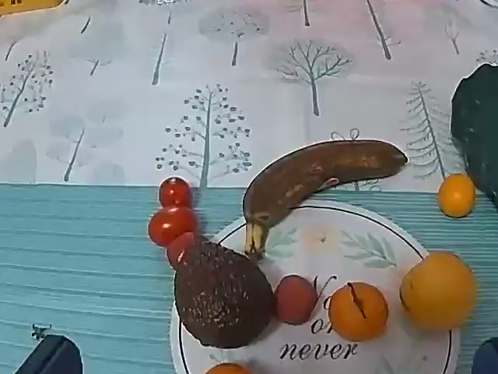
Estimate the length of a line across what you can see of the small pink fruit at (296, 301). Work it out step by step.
Real size ≈ 3.3 cm
Opposite edges: (296, 275), (296, 325)
Size in the image = 325 - 275 = 50 px
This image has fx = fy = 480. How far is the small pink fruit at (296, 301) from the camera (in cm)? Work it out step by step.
Distance from the camera = focal length * real size / size in the image = 480 * 3.3 / 50 = 31.7 cm
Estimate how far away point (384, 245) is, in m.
0.360
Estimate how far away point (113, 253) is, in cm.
35.8
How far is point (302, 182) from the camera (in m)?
0.364
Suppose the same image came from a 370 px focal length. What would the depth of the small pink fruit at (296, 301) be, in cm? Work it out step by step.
Distance from the camera = focal length * real size / size in the image = 370 * 3.3 / 50 = 24.4 cm
